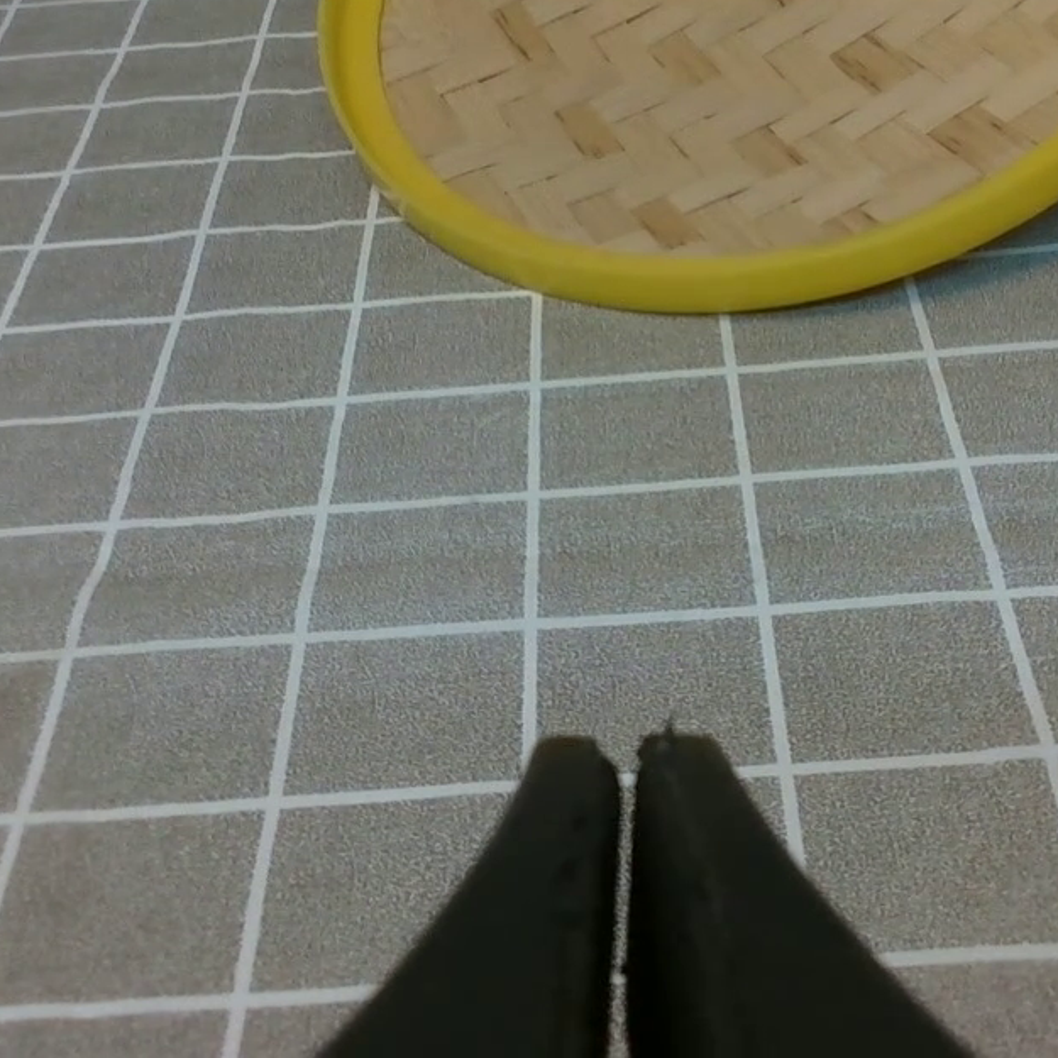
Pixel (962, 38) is 3 cm above the table.
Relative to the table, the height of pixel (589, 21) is 2 cm.
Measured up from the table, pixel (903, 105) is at 2 cm.
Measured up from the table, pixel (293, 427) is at 0 cm.
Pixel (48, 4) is 0 cm above the table.
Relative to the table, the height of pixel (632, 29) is 2 cm.
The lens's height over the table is 24 cm.
